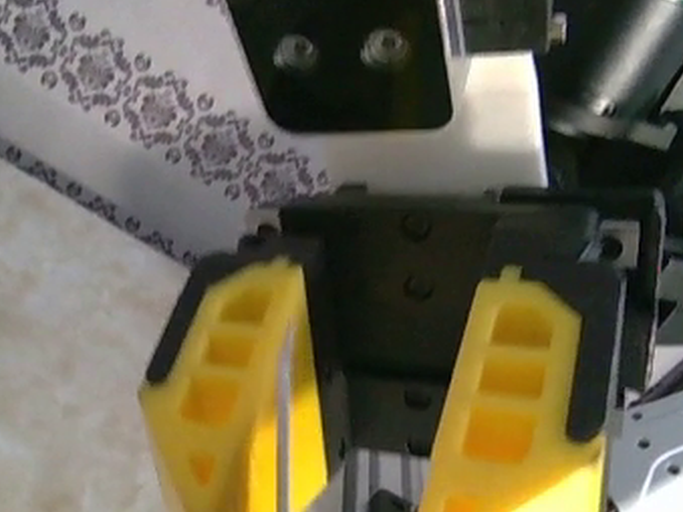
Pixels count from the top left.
Operator: depth from camera for the surface at 430,323
(A) 71.9 centimetres
(B) 36.6 centimetres
(C) 18.7 centimetres
(D) 9.5 centimetres
Robot: C
Operator: How far does the surface at 430,323 sit from the surface at 21,19?
(A) 56.1 centimetres
(B) 100.2 centimetres
Robot: A
Operator: Distance, the surface at 182,246 to the surface at 516,105?
(A) 57.6 centimetres
(B) 111.6 centimetres
Robot: A
Operator: Out of the surface at 359,238 and the surface at 182,246, which is closer in?
(A) the surface at 182,246
(B) the surface at 359,238
Robot: B
Operator: The surface at 410,293 and the surface at 524,392: distance?
(A) 5.0 centimetres
(B) 2.5 centimetres
(C) 7.2 centimetres
(D) 3.5 centimetres
Robot: A
